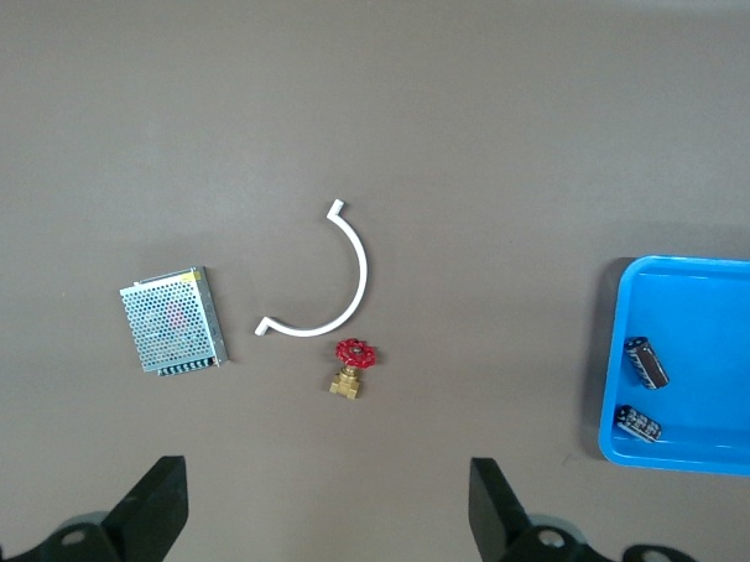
> What's the along-axis gap between the gripper tips and the red valve?
[A] 26.1 cm
[B] 42.7 cm
[C] 16.0 cm
[D] 9.8 cm
B
